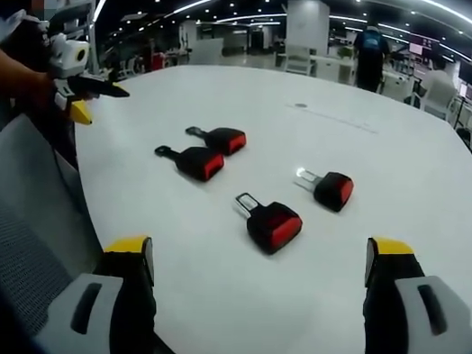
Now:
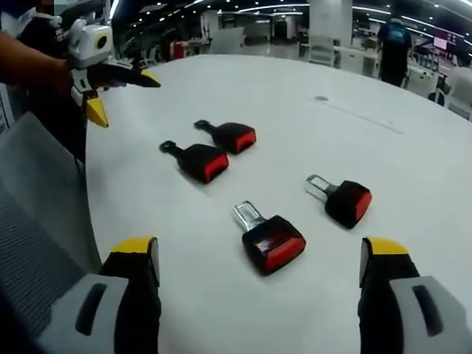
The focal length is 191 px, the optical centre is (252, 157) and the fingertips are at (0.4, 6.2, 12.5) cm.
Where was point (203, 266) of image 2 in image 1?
[210, 251]
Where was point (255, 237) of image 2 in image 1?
[259, 220]
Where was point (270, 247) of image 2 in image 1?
[274, 226]
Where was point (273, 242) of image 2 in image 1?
[276, 222]
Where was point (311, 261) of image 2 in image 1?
[307, 239]
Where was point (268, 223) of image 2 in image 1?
[268, 208]
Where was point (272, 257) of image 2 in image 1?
[276, 234]
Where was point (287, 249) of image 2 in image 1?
[288, 227]
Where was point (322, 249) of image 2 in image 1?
[316, 229]
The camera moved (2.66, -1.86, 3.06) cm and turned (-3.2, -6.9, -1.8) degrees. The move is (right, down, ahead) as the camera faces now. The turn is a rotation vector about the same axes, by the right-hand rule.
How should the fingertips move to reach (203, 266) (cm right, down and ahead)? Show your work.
Same point in image 1: (210, 251)
Lens distortion: too large to triangulate
Estimated depth ≈ 17.1 cm
Right of the camera ≈ -5.2 cm
Down from the camera ≈ 11.3 cm
From the fingertips = (right, down, depth) − fingertips = (-5.2, 11.3, 17.1) − (0.4, 6.2, 12.5) = (-5.6, 5.1, 4.6) cm
Between the fingers? no
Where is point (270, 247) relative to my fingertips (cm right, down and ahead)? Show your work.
Same point in image 1: (274, 226)
Lens distortion: too large to triangulate
Estimated depth ≈ 15.9 cm
Right of the camera ≈ 1.6 cm
Down from the camera ≈ 8.1 cm
From the fingertips = (right, down, depth) − fingertips = (1.6, 8.1, 15.9) − (0.4, 6.2, 12.5) = (1.2, 1.9, 3.4) cm
Between the fingers? no
